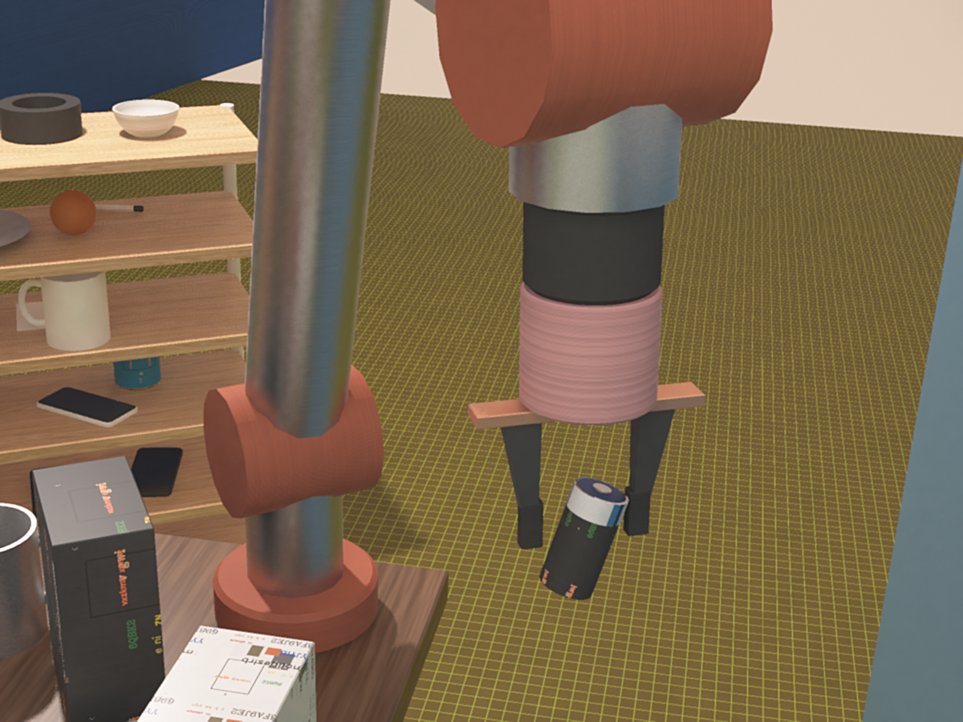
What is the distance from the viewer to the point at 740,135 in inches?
197.72

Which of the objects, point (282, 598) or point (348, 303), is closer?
point (348, 303)

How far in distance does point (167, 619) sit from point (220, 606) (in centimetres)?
5.3

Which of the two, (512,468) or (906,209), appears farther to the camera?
(906,209)

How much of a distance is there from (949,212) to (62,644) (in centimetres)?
385.0

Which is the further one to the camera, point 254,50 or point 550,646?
point 254,50

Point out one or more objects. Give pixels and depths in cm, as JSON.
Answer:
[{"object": "box", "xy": [100, 589], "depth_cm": 85.1}]

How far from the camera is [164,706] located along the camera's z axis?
2.244ft

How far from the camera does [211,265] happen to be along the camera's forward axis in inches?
143.20

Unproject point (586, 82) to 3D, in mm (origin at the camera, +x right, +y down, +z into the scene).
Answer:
(38, -102, 510)

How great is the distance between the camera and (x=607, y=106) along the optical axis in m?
0.525

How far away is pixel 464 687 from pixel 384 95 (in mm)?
3697

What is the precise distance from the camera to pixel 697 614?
7.376ft

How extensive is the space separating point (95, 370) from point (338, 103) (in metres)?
1.623

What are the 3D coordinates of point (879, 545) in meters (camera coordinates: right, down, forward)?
(0.703, 0.326, 2.459)

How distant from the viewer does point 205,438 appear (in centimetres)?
99.6

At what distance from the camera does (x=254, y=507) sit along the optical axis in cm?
94.2

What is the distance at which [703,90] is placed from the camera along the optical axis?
54.1 centimetres
